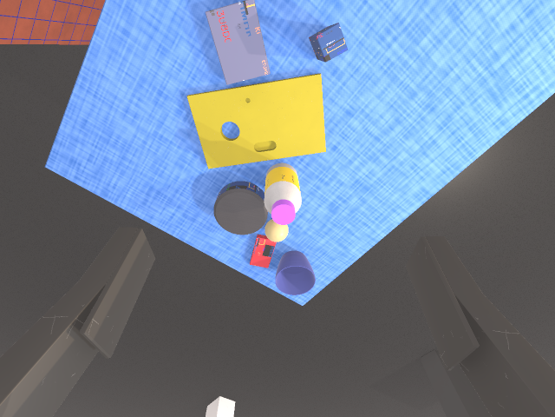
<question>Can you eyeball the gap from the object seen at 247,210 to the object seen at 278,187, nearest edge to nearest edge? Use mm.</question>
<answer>11</answer>
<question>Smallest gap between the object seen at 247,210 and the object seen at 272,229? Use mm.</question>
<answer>7</answer>
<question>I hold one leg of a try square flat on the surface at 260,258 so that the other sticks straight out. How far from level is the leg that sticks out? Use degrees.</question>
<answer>90</answer>
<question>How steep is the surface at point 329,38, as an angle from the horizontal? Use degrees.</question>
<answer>0</answer>
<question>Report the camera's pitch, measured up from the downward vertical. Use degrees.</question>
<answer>31</answer>
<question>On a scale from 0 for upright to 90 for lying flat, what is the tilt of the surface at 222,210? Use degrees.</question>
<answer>90</answer>
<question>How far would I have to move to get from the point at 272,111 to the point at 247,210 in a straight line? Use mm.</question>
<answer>150</answer>
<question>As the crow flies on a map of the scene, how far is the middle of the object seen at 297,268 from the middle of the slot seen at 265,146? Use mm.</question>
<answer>231</answer>
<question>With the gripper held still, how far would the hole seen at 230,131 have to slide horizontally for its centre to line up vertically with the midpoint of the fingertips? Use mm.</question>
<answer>74</answer>
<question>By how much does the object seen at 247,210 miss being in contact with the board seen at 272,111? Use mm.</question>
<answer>29</answer>
